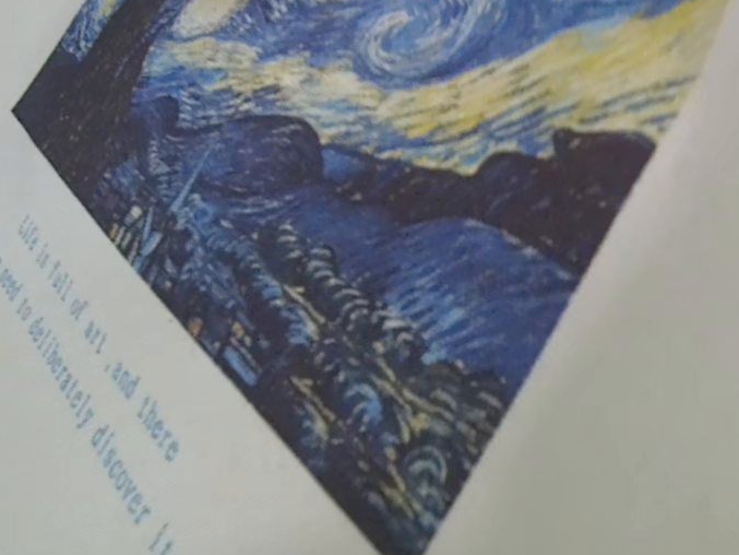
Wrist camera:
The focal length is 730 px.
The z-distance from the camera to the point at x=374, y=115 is 0.14 m.
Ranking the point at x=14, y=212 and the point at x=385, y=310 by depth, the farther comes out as the point at x=14, y=212.
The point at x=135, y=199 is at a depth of 0.18 m.
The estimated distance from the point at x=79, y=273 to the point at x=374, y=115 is 0.08 m.
